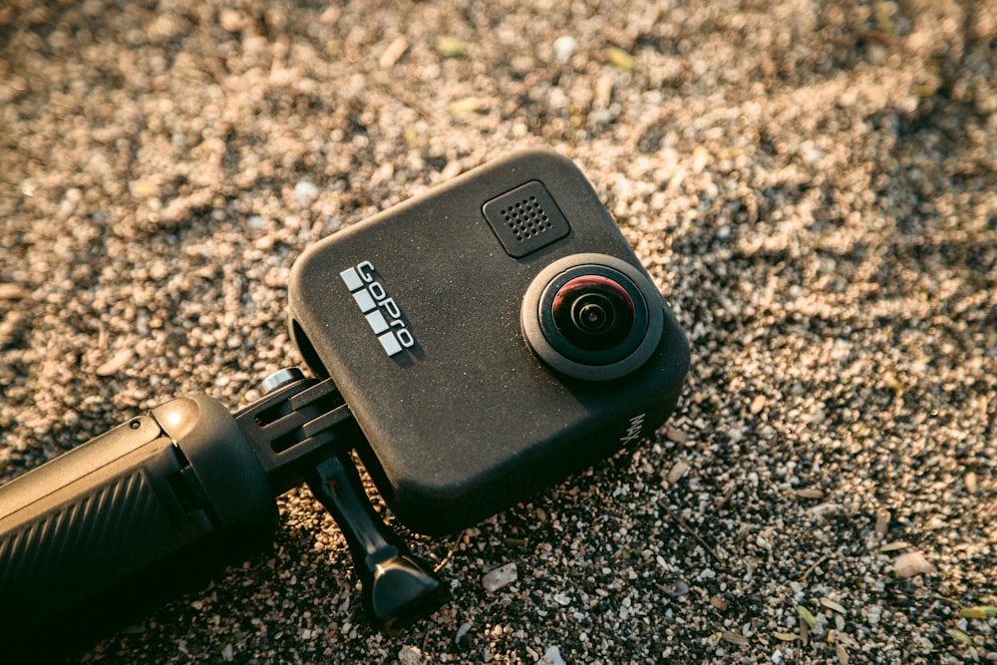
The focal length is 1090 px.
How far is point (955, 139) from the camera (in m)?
0.30
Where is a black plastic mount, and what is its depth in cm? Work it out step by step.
Position in the image: (333, 478)
Edge pixels: (273, 390), (419, 617)
Apparent span = √((419 - 273)² + (617 - 390)²) = 270 px
Real span ≈ 5.6 cm
Depth = focal length × real span / apparent span = 1090 × 5.6 / 270 = 22.6 cm
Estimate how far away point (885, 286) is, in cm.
28.0
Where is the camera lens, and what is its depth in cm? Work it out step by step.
Position in the image: (592, 316)
Edge pixels: (522, 305), (661, 328)
Apparent span = √((661 - 522)² + (328 - 305)²) = 141 px
Real span ≈ 3.0 cm
Depth = focal length × real span / apparent span = 1090 × 3.0 / 141 = 23.2 cm
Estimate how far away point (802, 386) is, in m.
0.27
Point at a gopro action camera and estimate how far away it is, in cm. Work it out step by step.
Position in the image: (487, 339)
Edge pixels: (310, 366), (669, 312)
Apparent span = √((669 - 310)² + (366 - 312)²) = 363 px
Real span ≈ 7.7 cm
Depth = focal length × real span / apparent span = 1090 × 7.7 / 363 = 23.1 cm
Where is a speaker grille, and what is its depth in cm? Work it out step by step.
Position in the image: (525, 219)
Edge pixels: (484, 212), (570, 227)
Apparent span = √((570 - 484)² + (227 - 212)²) = 87 px
Real span ≈ 2.0 cm
Depth = focal length × real span / apparent span = 1090 × 2.0 / 87 = 25.1 cm
